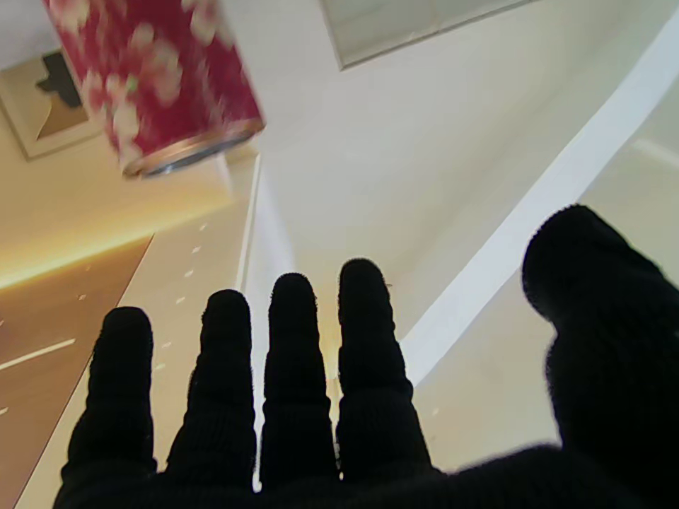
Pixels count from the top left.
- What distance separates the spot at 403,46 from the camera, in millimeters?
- approx. 463 mm
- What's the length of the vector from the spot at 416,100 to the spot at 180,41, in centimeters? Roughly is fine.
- approx. 34 cm
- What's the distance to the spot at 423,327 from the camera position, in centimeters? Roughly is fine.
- approx. 50 cm
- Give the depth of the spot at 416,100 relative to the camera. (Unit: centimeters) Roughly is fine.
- approx. 47 cm
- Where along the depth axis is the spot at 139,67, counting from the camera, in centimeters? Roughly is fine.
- approx. 20 cm
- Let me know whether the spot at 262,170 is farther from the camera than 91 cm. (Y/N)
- N
